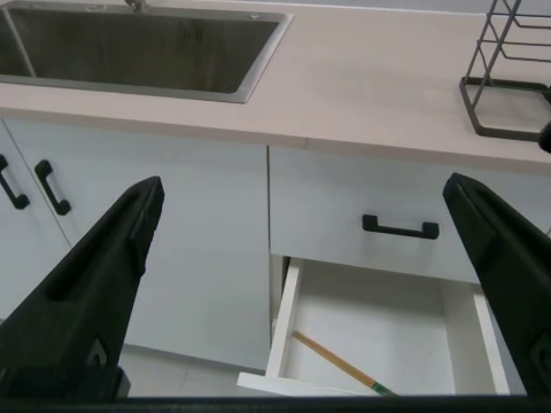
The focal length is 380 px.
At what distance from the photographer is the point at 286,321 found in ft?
1.872

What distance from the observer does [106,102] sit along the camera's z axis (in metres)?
0.506

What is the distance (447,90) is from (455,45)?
0.214m

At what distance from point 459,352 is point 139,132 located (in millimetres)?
612

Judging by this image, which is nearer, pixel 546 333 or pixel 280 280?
pixel 546 333

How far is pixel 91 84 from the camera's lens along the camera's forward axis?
1.795 feet

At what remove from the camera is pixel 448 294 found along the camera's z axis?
71.1 centimetres

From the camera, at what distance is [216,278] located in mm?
681

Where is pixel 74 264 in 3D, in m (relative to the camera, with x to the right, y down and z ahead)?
(-0.047, 0.014, 0.088)

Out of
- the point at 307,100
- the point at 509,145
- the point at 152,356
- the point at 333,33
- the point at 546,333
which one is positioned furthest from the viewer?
the point at 152,356

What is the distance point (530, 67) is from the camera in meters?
0.632

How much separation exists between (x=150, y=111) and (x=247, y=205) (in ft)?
0.597

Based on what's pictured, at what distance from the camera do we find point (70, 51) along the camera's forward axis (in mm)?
919

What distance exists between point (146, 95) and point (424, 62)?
44.9cm

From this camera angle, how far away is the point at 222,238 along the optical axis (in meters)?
0.608

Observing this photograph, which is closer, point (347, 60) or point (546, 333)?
point (546, 333)

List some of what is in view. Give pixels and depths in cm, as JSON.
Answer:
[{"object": "open white drawer", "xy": [396, 327], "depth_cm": 70.8}, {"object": "thin wooden stick", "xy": [334, 361], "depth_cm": 66.1}]

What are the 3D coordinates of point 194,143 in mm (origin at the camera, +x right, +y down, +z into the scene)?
(-107, -82, 494)
